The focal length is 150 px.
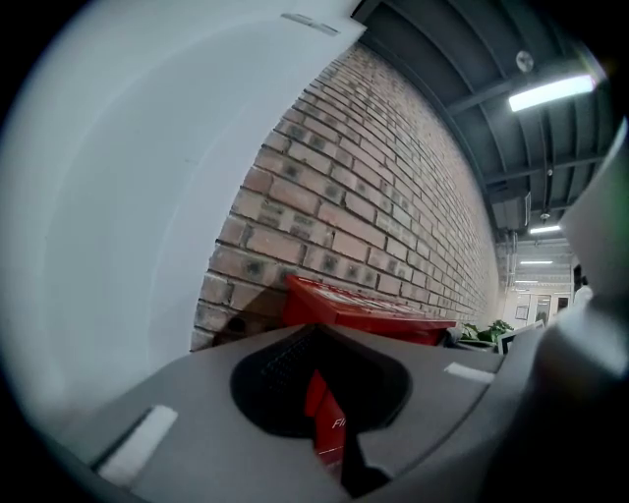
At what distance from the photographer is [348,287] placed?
37.2 centimetres

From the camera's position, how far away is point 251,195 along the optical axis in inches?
11.19

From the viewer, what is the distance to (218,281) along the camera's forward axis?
0.25 m

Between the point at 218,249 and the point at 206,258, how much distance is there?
1.15 inches

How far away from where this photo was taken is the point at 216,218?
239 millimetres

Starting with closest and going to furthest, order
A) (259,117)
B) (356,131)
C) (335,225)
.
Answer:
(259,117), (335,225), (356,131)

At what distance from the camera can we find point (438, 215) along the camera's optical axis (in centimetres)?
62.2

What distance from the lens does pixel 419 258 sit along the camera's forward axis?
0.52 m

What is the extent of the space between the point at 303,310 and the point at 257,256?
0.15 meters

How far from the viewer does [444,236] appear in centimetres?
64.3

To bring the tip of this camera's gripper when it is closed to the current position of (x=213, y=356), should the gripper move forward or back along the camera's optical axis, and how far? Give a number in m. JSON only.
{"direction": "back", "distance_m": 0.056}

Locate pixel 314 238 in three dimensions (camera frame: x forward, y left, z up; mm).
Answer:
(338, 0, 28)

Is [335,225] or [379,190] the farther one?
[379,190]

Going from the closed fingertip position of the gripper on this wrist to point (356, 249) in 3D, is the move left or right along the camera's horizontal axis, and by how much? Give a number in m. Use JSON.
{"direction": "right", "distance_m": 0.101}

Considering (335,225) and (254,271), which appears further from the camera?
(335,225)

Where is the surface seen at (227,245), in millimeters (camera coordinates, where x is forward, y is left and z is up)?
(264, 171, 11)

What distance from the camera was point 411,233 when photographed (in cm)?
49.8

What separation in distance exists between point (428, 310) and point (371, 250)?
485 millimetres

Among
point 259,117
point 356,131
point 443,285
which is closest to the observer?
point 259,117

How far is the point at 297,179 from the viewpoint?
12.83 inches

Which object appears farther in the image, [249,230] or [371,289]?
[371,289]

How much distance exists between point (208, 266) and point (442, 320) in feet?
1.48

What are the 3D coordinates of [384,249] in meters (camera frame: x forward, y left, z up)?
(0.431, -0.214, 0.005)

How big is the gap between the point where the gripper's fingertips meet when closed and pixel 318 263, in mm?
232

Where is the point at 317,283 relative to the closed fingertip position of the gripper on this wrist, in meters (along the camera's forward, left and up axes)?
(0.189, 0.002, -0.014)

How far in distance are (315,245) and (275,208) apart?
121 mm

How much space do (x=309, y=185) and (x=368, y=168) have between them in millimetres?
226
